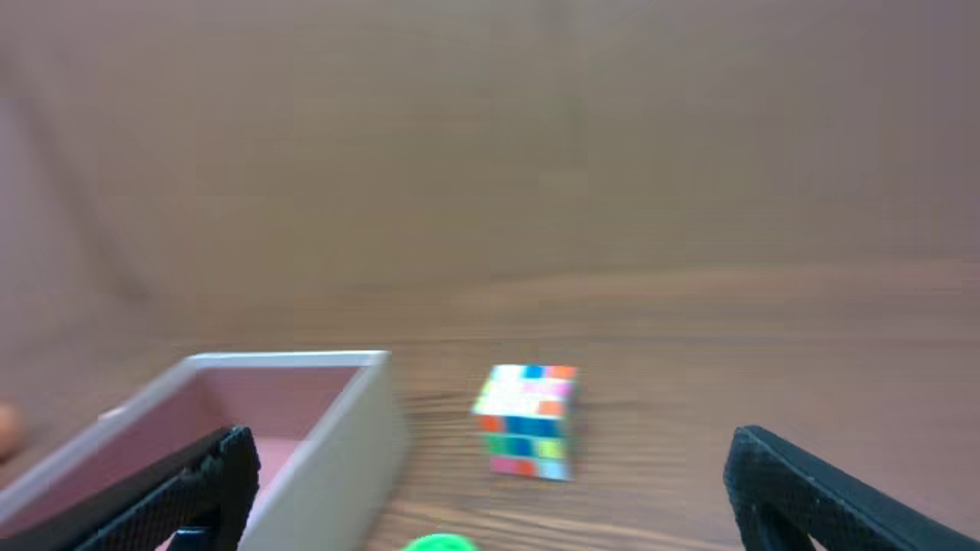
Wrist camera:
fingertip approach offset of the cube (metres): 0.19
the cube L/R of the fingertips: right
